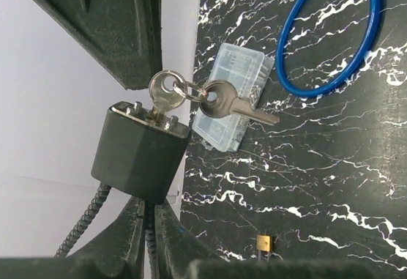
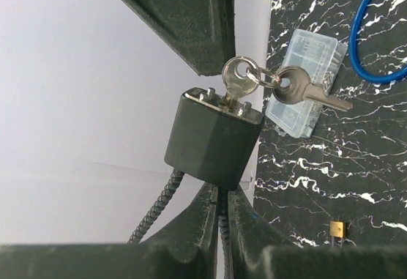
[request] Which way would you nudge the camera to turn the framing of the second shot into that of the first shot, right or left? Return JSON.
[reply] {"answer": "right"}
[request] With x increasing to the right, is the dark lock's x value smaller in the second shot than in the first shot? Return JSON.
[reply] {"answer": "no"}
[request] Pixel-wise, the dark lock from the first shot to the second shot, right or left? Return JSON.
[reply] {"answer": "right"}
